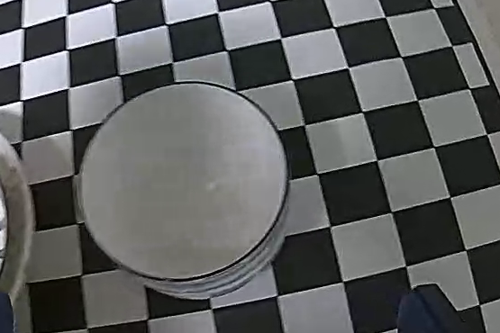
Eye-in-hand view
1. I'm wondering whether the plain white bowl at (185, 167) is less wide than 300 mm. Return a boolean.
true
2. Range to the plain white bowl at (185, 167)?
about 0.287 m
